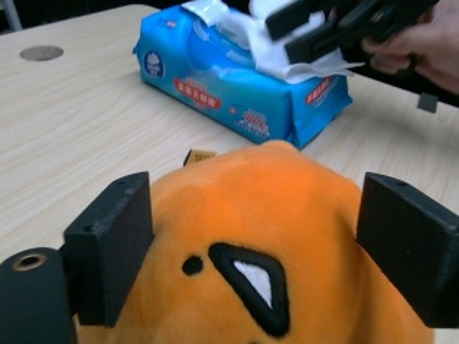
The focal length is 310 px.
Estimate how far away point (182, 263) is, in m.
0.096
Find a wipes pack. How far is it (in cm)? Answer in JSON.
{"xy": [201, 65], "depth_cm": 28.4}
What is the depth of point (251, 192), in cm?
12.2
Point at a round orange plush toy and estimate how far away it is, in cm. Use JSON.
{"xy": [259, 275], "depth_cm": 8.6}
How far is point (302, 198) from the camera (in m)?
0.103
